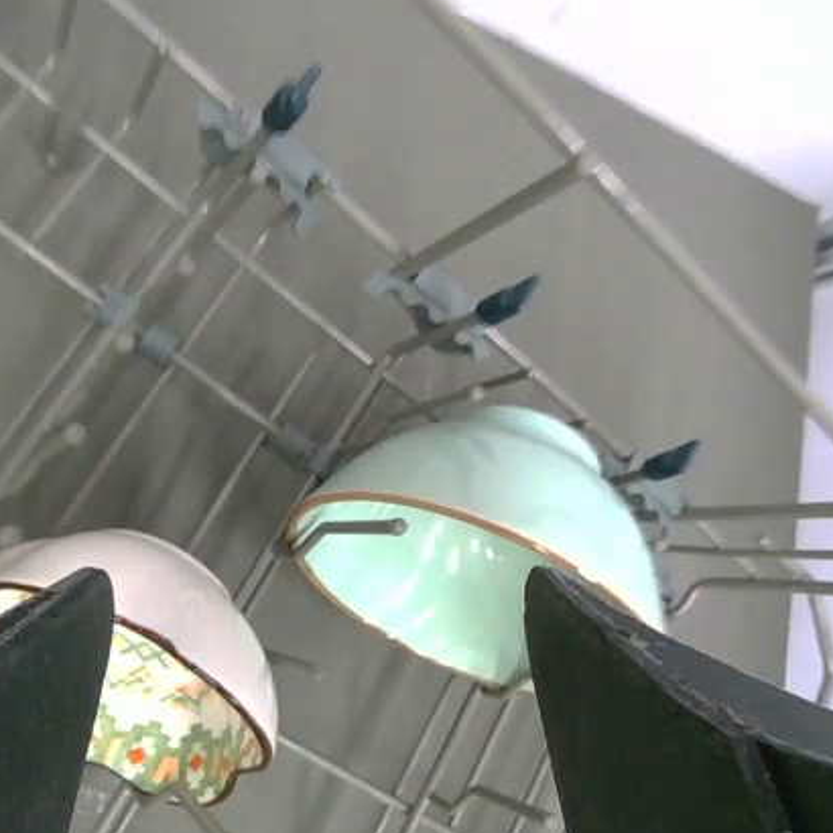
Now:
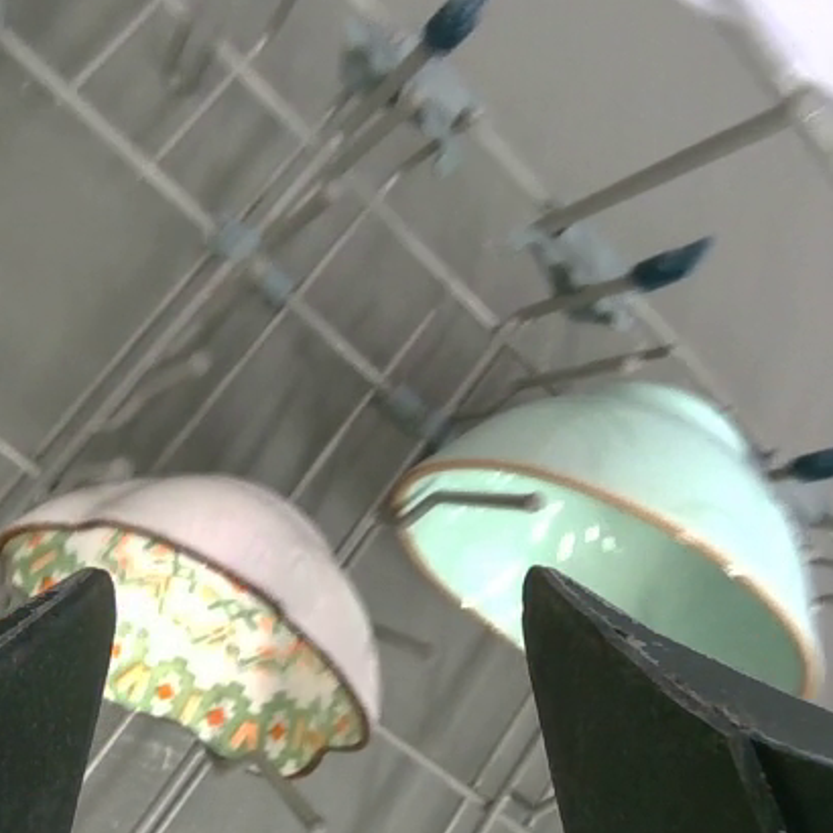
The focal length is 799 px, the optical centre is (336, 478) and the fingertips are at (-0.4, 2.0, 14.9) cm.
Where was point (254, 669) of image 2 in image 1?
[172, 706]
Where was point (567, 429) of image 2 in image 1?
[434, 456]
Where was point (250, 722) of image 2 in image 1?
[171, 756]
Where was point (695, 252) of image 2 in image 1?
[527, 288]
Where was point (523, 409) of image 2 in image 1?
[390, 441]
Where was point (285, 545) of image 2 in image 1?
[177, 588]
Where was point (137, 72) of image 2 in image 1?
[15, 153]
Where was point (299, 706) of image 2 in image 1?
[214, 735]
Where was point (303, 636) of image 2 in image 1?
[197, 671]
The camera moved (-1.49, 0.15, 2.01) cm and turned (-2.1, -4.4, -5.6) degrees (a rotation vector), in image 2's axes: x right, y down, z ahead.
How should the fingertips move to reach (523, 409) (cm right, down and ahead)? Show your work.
Match in image 1: (390, 441)
Lens distortion: small
With the camera's turn undone = (390, 441) rotated by (2.1, 4.4, 5.6) degrees = (457, 420)
Shift in x = 457 - 523 = -66 px
Pixels from centre = 457 - 336 = 121 px
Depth = (focal length * move right - pixels from centre * move ahead) / shift = (799 * (-1.49) - 121 * 2.01) / (-66) = (-1190.51 - 243.21) / (-66) = -1433.72 / (-66) = 21.7 cm
Right of the camera = (x - centre x) * depth / focal length = (523 - 336) * 21.7 / 799 = 5.1 cm
Down from the camera = (y - centre y) * depth / focal length = (409 - 478) * 21.7 / 799 = -1.9 cm
From the fingertips = (right, down, depth) - fingertips = (5.1, -1.9, 21.7) - (-0.4, 2.0, 14.9) = (5.5, -3.9, 6.8) cm
Would closing now pinch that exact spot? no
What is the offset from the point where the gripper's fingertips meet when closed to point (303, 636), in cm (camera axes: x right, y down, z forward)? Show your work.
Match in image 1: (197, 671)
Lens distortion: small
With the camera's turn undone = (197, 671) rotated by (2.1, 4.4, 5.6) degrees = (244, 627)
Shift in x = 244 - 303 = -59 px
Pixels from centre = 244 - 336 = -92 px
Depth = (focal length * move right - pixels from centre * move ahead) / shift = (799 * (-1.49) - (-92) * 2.01) / (-59) = (-1190.51 - (-184.92)) / (-59) = -1005.59 / (-59) = 17.0 cm
Right of the camera = (x - centre x) * depth / focal length = (303 - 336) * 17.0 / 799 = -0.7 cm
Down from the camera = (y - centre y) * depth / focal length = (636 - 478) * 17.0 / 799 = 3.4 cm
From the fingertips = (right, down, depth) - fingertips = (-0.7, 3.4, 17.0) - (-0.4, 2.0, 14.9) = (-0.3, 1.4, 2.1) cm
Would closing now pinch that exact spot? no
